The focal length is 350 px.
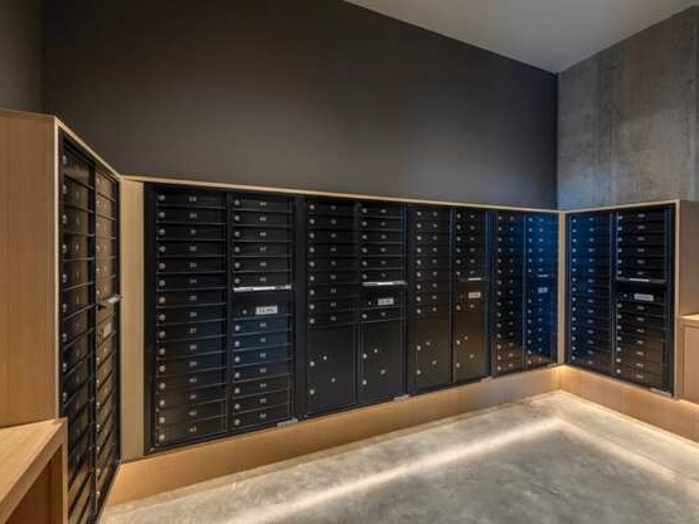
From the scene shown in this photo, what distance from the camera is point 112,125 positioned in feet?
6.81

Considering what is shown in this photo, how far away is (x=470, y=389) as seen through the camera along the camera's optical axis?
2.70m

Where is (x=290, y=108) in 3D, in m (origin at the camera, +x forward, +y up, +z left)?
(2.47, 1.07, 0.41)

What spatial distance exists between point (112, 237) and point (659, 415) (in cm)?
362

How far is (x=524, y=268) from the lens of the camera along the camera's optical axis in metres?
2.85

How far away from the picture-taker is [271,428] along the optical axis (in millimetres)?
2029

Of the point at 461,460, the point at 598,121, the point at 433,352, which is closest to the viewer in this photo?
the point at 461,460

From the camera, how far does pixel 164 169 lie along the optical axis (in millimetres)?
2172

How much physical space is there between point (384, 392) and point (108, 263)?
5.64 ft

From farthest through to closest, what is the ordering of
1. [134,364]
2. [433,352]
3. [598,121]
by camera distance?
[598,121], [433,352], [134,364]

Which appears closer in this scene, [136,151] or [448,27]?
[136,151]

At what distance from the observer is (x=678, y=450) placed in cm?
215

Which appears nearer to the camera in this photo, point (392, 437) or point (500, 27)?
point (392, 437)

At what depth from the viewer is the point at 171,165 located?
86.2 inches

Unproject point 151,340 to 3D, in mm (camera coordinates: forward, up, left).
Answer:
(1788, -391, 975)

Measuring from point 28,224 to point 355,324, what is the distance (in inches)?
64.3

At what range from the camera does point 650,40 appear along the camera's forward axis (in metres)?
2.81

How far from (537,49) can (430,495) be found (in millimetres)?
3707

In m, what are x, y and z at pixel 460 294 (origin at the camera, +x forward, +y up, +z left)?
(2.58, -0.24, -0.83)

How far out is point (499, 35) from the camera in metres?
2.99

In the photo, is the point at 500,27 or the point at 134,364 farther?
the point at 500,27

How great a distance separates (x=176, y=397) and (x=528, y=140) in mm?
3633

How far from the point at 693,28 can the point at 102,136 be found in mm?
4171
